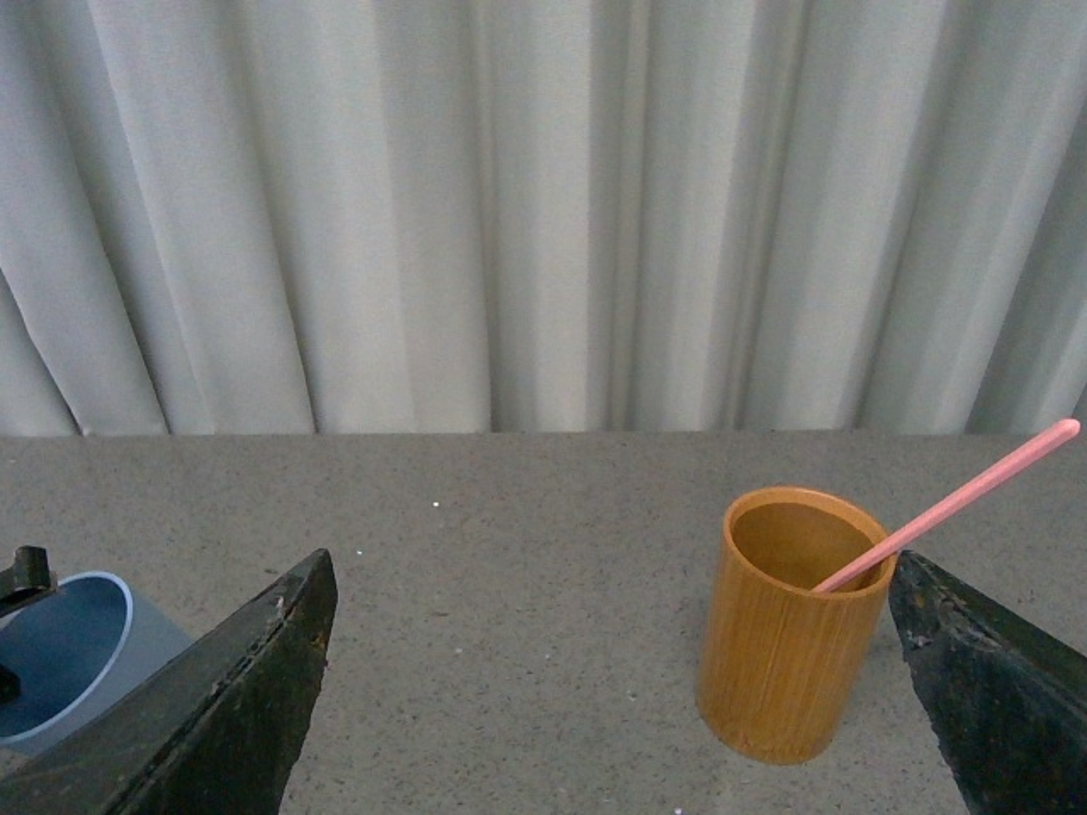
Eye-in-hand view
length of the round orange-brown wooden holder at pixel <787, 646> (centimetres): 15
